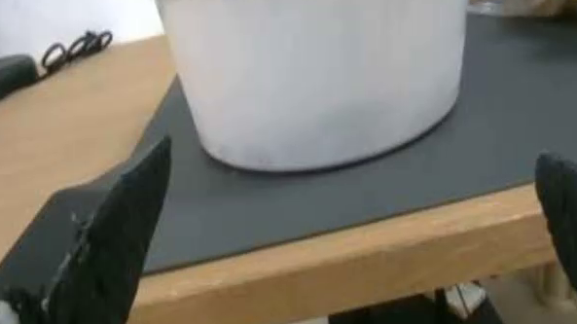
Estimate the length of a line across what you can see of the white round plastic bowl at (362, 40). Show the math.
Real size ≈ 18.6 cm
Opposite edges: (182, 83), (464, 16)
Size in the image = √((464 - 182)² + (83 - 16)²) = 290 px
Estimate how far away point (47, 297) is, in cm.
8.0
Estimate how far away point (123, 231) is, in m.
0.106
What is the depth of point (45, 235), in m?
0.092
